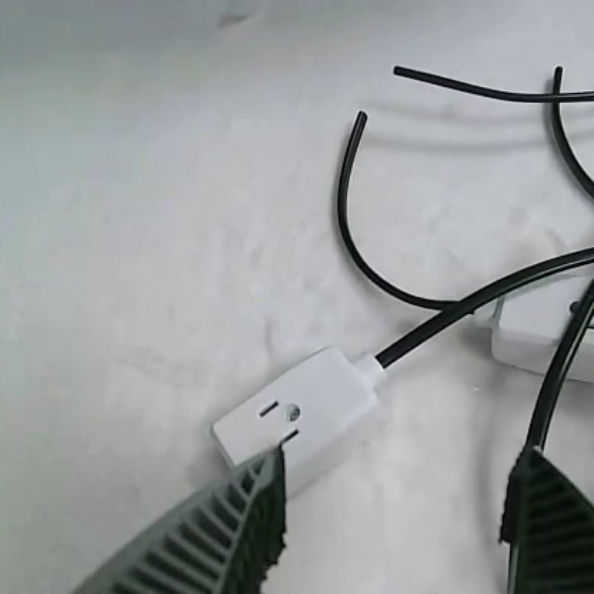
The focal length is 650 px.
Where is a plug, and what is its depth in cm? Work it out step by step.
Pixel: (309, 410)
Endpoints: (278, 378), (337, 461)
Size in pixels = sqrt((337 - 278)^2 + (461 - 378)^2) = 102 px
Actual size: about 2.8 cm
Depth = focal length * actual size / size in pixels = 650 * 2.8 / 102 = 17.8 cm
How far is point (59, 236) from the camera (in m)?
0.24
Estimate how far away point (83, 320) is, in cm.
22.3
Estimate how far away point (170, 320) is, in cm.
21.9
